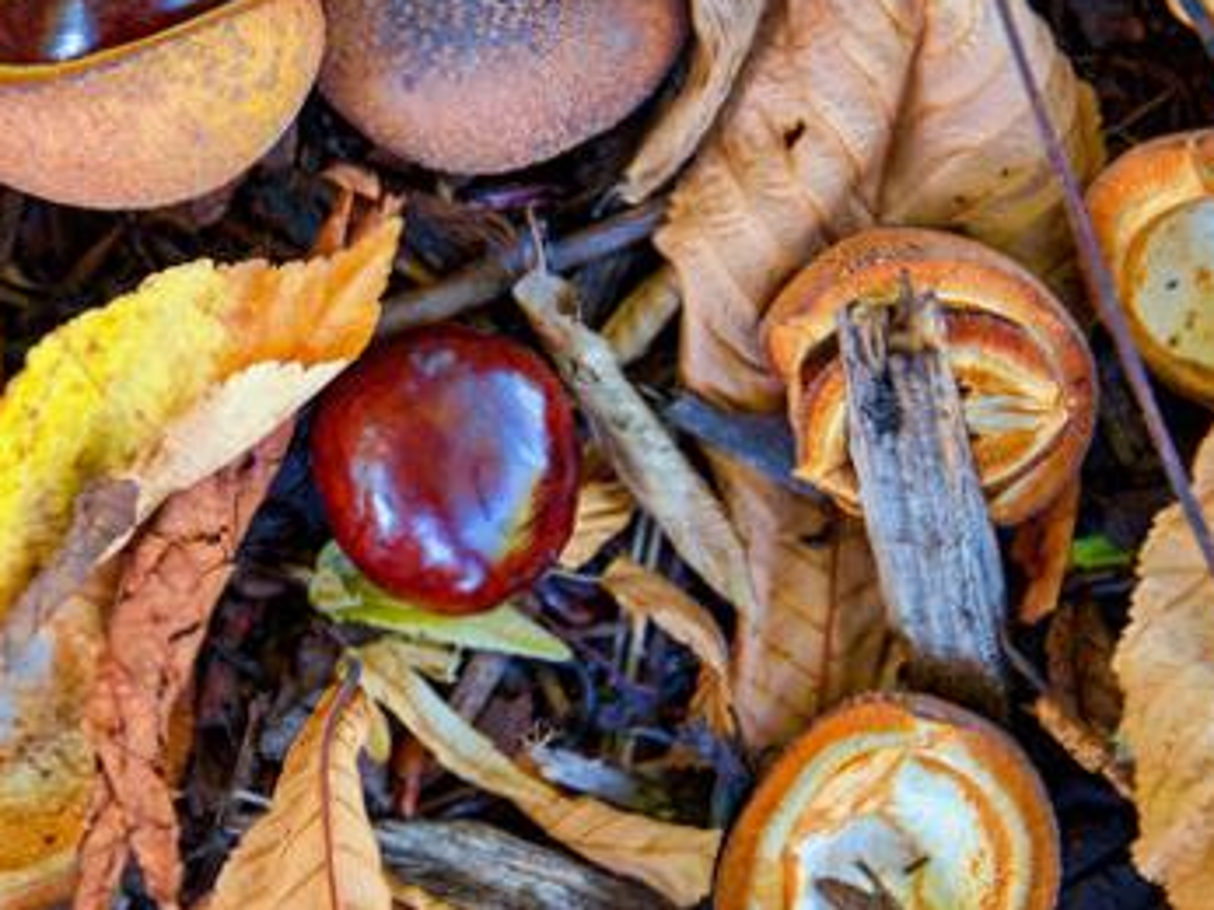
How far is the dark chestnut seed located at 449,467 from me, looking through this camera?

It's roughly 38.3 cm from the lens.

Quick one: depth of the wood splinter located at 925,498?

It's about 38.8 cm away.

the camera and the point at 795,449 more than 20 cm apart? Return a boolean.

true

What depth would a depth sensor at the camera report for the twig located at 1124,337?

That's 38.2 cm.

How far does the point at 348,299 lie from the point of view of this shot?

That's 38.0 cm.

What's the spatial distance between the wood splinter located at 925,498 and the twig located at 1124,337?

Around 2.8 cm.

The point at 190,666: more than 68 cm from the lens or not? Return a boolean.

false

What's the depth of the point at 1180,708 in this frame?

Approximately 38.5 cm.

